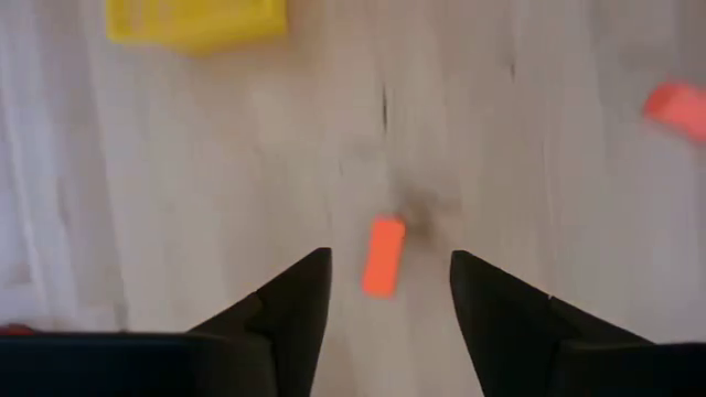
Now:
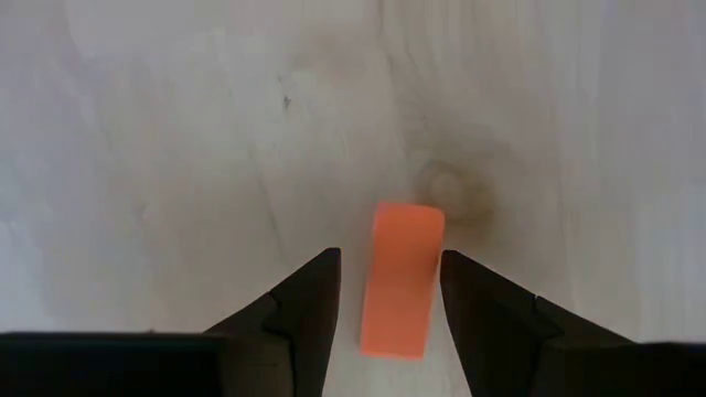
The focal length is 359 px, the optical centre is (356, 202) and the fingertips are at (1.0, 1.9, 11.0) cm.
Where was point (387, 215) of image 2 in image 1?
[381, 228]
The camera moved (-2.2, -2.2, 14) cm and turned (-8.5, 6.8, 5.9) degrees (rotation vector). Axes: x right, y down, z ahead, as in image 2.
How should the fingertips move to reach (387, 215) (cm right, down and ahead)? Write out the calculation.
Same point in image 1: (381, 228)
Lens distortion: small
With the camera's turn undone = (381, 228) rotated by (8.5, -6.8, -5.9) degrees = (338, 174)
Parallax in x = 338 - 387 = -49 px
Pixels from centre = 338 - 356 = -18 px
Depth = (focal length * move right - pixels from centre * move ahead) / parallax = (359 * (-2.2) - (-18) * 14) / (-49) = (-789.8 - (-252)) / (-49) = -537.8 / (-49) = 11.0 cm
Right of the camera = (x - centre x) * depth / focal length = (387 - 356) * 11.0 / 359 = 0.9 cm
Down from the camera = (y - centre y) * depth / focal length = (215 - 202) * 11.0 / 359 = 0.4 cm
Offset = (right, down, depth) - fingertips = (0.9, 0.4, 11.0) - (1.0, 1.9, 11.0) = (-0.1, -1.5, 0.0) cm
Would the fingertips close on that exact spot? maybe
